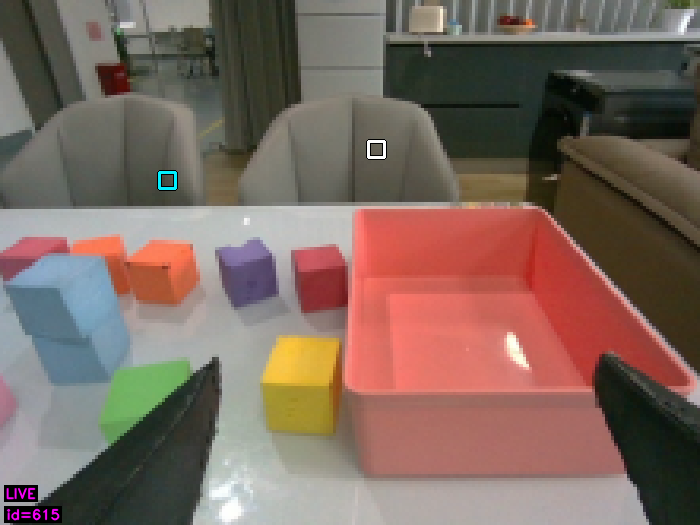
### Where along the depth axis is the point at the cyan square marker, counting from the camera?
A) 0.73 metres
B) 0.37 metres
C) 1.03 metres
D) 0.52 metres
C)

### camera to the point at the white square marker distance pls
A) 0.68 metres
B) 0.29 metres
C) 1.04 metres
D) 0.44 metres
C)

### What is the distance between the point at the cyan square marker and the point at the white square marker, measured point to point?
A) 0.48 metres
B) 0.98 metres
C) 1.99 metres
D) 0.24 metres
A)

